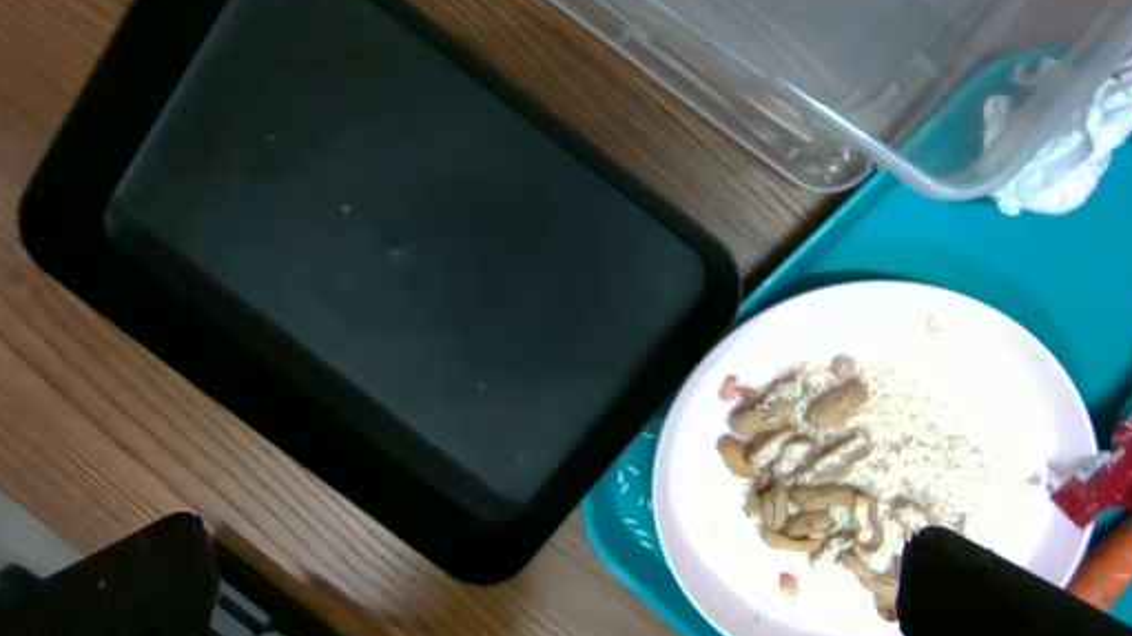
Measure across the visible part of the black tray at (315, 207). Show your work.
Real size ≈ 27.2 cm
Edges: (110, 46), (623, 444)
Size in the image = sqrt((623 - 110)^2 + (444 - 46)^2) = 649 px
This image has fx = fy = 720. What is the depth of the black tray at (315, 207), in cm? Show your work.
Distance from the camera = focal length * real size / size in the image = 720 * 27.2 / 649 = 30.2 cm
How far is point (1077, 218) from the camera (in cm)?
30.3
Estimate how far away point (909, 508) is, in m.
0.313
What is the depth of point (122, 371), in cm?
35.8
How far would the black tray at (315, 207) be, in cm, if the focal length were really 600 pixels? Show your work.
Distance from the camera = focal length * real size / size in the image = 600 * 27.2 / 649 = 25.1 cm
